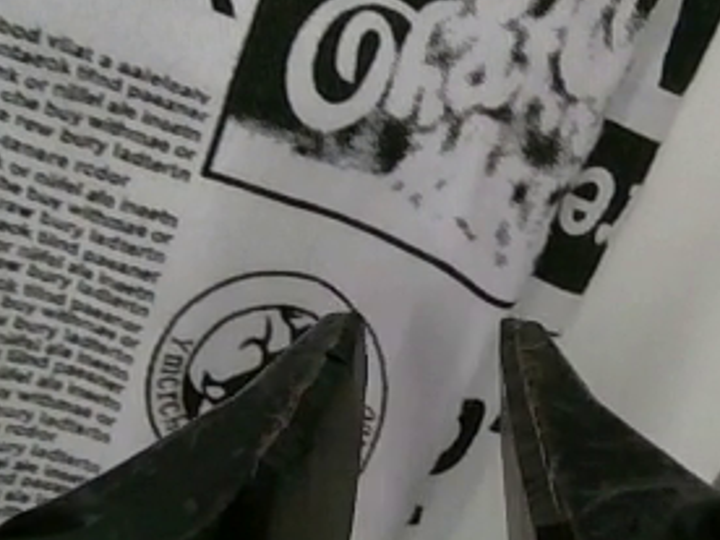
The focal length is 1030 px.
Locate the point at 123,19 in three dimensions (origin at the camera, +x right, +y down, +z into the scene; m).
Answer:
(-0.037, -0.040, 0.165)

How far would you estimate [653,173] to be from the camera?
183mm

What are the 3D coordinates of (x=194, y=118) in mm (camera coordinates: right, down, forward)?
(-27, -25, 174)

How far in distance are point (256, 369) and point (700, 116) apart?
0.094 metres

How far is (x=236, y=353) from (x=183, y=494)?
0.353 feet

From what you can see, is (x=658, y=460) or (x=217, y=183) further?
(x=217, y=183)

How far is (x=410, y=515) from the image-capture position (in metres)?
0.208

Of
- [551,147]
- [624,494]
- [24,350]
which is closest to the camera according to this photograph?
[624,494]

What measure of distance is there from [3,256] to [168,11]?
53 millimetres

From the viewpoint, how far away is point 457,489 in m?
0.207

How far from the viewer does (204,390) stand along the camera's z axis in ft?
0.644

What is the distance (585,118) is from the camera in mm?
163

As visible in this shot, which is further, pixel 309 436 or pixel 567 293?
pixel 567 293

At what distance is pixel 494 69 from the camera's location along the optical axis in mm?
170

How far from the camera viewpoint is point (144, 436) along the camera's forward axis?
0.199 m

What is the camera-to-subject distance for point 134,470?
0.305 ft

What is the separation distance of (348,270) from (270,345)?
21mm

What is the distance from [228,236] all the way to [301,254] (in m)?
0.013

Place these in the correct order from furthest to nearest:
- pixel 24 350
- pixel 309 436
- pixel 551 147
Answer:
pixel 24 350
pixel 551 147
pixel 309 436

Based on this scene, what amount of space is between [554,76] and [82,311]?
9.3cm

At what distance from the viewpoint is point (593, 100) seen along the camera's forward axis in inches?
6.33

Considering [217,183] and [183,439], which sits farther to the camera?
[217,183]

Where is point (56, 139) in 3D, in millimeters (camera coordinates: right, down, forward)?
(-50, -22, 175)
